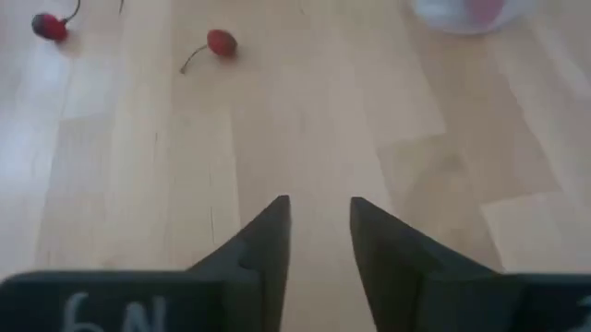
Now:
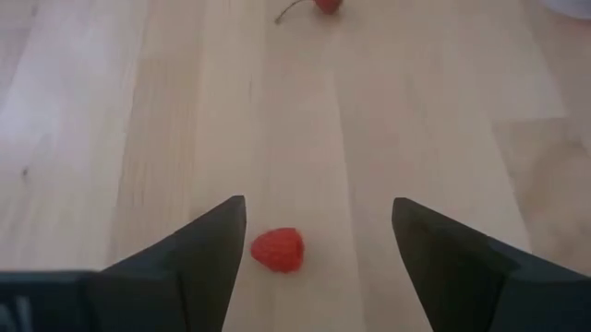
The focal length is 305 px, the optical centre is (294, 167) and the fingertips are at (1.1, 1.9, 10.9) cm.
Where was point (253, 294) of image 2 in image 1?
out of view
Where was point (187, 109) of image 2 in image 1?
[99, 166]
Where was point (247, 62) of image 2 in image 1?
[154, 113]
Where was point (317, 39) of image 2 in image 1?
[217, 81]
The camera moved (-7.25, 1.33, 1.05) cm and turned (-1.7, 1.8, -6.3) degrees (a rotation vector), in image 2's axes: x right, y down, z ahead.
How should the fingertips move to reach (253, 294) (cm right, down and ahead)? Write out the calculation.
In image 1: out of view, so can't triangulate
Depth by eye ≈ 15.8 cm
Right of the camera = (x - centre x) · depth / focal length = (253 - 294) · 15.8 / 305 = -2.1 cm
Down from the camera = (y - centre y) · depth / focal length = (294 - 167) · 15.8 / 305 = 6.6 cm
From the fingertips = (right, down, depth) - fingertips = (-2.1, 6.6, 15.8) - (1.1, 1.9, 10.9) = (-3.2, 4.7, 4.9) cm
Is that point where the fingertips would close? no
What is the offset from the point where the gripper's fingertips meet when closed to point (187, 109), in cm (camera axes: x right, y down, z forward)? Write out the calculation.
In image 1: (99, 166)
Lens distortion: small
Corrected for the turn = (99, 166) rotated by (1.7, -1.8, 6.3) degrees = (87, 134)
Parallax in x = 87 - 187 = -100 px
Pixels from centre = 87 - 294 = -207 px
Depth = (focal length · move right - pixels from centre · move ahead) / parallax = (305 · (-7.25) - (-207) · 1.05) / (-100) = (-2211.25 - (-217.35)) / (-100) = -1993.9 / (-100) = 19.9 cm
Right of the camera = (x - centre x) · depth / focal length = (187 - 294) · 19.9 / 305 = -7.0 cm
Down from the camera = (y - centre y) · depth / focal length = (109 - 167) · 19.9 / 305 = -3.8 cm
From the fingertips = (right, down, depth) - fingertips = (-7.0, -3.8, 19.9) - (1.1, 1.9, 10.9) = (-8.1, -5.7, 9.0) cm
Is that point where the fingertips would close? no
